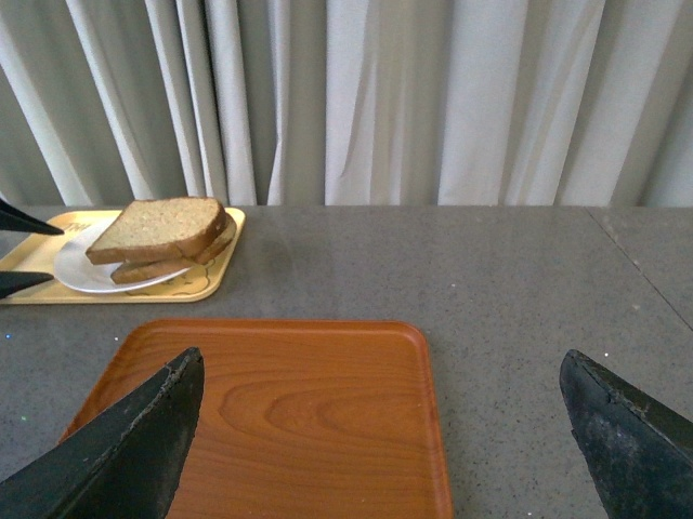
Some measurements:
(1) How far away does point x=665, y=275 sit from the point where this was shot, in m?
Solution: 0.540m
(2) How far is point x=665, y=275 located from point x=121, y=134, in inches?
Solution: 30.7in
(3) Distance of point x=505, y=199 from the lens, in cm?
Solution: 68.9cm
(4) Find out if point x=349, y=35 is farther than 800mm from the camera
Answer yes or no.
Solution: no
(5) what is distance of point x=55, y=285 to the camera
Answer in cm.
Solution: 53.6cm
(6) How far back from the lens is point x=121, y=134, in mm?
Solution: 648mm
